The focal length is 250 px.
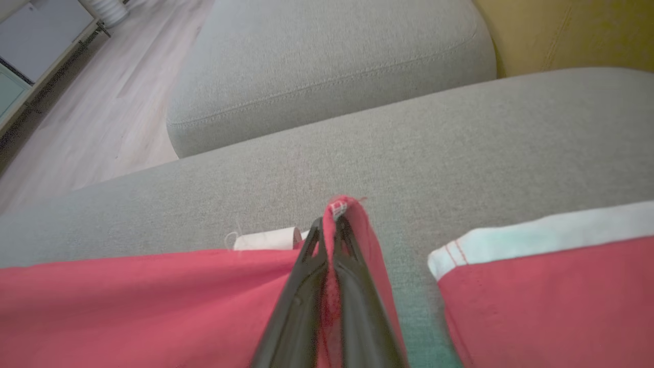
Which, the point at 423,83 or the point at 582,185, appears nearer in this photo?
the point at 582,185

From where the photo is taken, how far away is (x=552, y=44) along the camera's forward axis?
0.287 meters

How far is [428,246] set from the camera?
6.28 inches

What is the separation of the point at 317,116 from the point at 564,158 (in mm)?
296

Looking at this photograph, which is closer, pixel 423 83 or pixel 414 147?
pixel 414 147

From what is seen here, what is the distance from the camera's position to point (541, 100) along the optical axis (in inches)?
8.39

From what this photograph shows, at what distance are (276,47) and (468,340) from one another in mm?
441

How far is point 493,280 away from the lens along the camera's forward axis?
0.351 ft

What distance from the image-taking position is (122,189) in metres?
0.297

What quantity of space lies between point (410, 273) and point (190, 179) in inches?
9.35

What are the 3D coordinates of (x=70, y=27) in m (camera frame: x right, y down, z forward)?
(-2.009, -1.383, 1.827)

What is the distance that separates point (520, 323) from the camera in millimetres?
100

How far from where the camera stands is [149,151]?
41.12 inches

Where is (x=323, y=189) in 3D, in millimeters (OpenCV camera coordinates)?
(-3, -12, 206)

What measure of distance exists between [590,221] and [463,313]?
0.233 feet

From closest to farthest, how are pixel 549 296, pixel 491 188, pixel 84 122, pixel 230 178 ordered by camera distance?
pixel 549 296 < pixel 491 188 < pixel 230 178 < pixel 84 122

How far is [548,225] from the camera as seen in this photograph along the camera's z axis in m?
0.111
